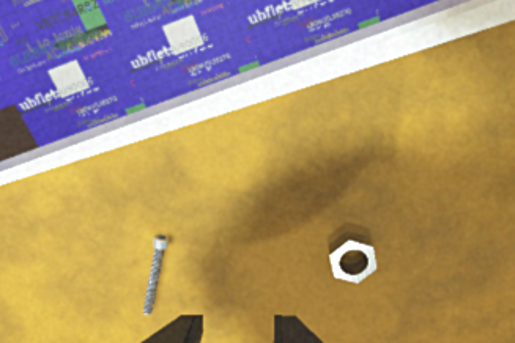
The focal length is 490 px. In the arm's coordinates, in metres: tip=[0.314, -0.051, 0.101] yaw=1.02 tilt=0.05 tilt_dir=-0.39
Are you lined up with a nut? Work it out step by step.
Nut: at (355, 268)
Spot straight below the gripper: (245, 264)
Offset right in the image ~ 0.034 m
Offset up in the image ~ 0.001 m
Image right, in the arm's axes = (cos(yaw), sin(yaw)) = (cos(1.02), sin(1.02)) = (0.523, 0.852)
Image up, in the arm's axes = (-sin(yaw), cos(yaw)) = (-0.852, 0.523)
Move = offset right * image right + offset up * image up = 0.034 * (0.523, 0.852) + 0.001 * (-0.852, 0.523) = (0.017, 0.029) m
Target = tip + move = (0.314, -0.051) + (0.017, 0.029) = (0.331, -0.022) m
Distance to move = sqrt(0.017**2 + 0.029**2) = 0.034 m
Lined up (within 0.02 m)? 0.034 >= 0.02, so no
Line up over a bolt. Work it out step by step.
Bolt: at (155, 272)
Spot straight below the gripper: (245, 264)
Offset right in the image ~ -0.028 m
Offset up in the image ~ -0.001 m
Image right, in the arm's axes = (cos(yaw), sin(yaw)) = (cos(1.02), sin(1.02)) = (0.523, 0.852)
Image up, in the arm's axes = (-sin(yaw), cos(yaw)) = (-0.852, 0.523)
Move = offset right * image right + offset up * image up = -0.028 * (0.523, 0.852) + (-0.001) * (-0.852, 0.523) = (-0.014, -0.024) m
Target = tip + move = (0.314, -0.051) + (-0.014, -0.024) = (0.300, -0.075) m
Distance to move = sqrt((-0.014)**2 + (-0.024)**2) = 0.028 m
Lined up already (within 0.02 m)? 0.028 >= 0.02, so no
